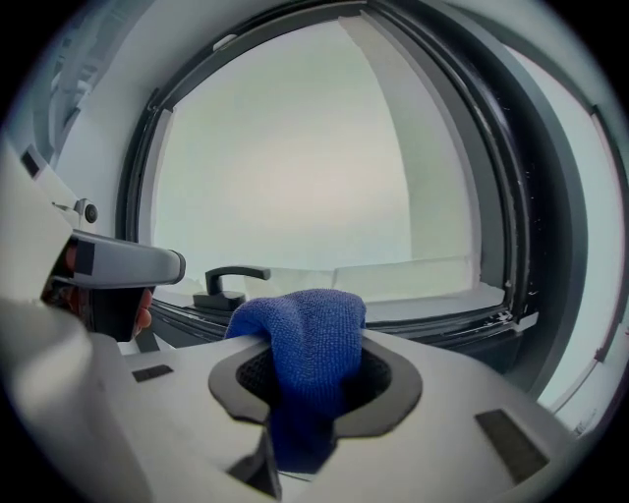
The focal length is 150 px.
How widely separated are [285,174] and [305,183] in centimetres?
3.6

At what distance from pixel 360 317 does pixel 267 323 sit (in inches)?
2.09

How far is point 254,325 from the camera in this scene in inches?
3.24

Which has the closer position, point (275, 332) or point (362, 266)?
point (275, 332)

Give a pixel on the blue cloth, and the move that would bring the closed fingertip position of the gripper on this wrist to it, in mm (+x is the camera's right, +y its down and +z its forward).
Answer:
[304, 328], offset (1, -13, -34)

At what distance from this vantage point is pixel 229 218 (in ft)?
0.760

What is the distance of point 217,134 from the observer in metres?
0.237

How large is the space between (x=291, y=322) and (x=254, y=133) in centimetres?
30.2

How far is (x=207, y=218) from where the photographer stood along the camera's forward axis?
0.810 ft

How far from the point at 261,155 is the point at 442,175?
0.266m

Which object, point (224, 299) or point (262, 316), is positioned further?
point (224, 299)

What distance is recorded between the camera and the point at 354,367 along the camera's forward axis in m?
0.063

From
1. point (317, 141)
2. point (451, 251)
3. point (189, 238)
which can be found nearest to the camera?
point (451, 251)

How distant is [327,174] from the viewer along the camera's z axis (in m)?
0.185

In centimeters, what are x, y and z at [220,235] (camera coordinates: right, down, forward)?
(-16.9, -3.0, 23.9)

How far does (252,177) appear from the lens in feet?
0.709

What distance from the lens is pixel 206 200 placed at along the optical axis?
24.7 centimetres

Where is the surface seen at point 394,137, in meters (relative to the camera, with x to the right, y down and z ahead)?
(0.107, -0.155, 0.156)
